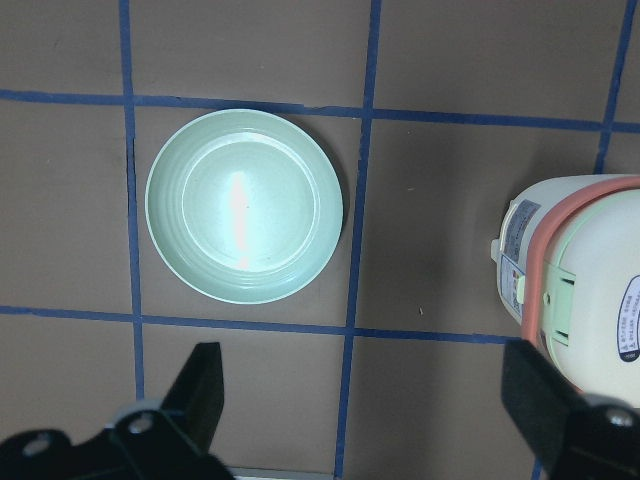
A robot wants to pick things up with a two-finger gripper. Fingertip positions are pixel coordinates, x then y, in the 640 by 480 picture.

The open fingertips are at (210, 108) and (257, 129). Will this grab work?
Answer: No

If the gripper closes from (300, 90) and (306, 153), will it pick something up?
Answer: No

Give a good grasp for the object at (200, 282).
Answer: [[248, 277], [248, 308]]

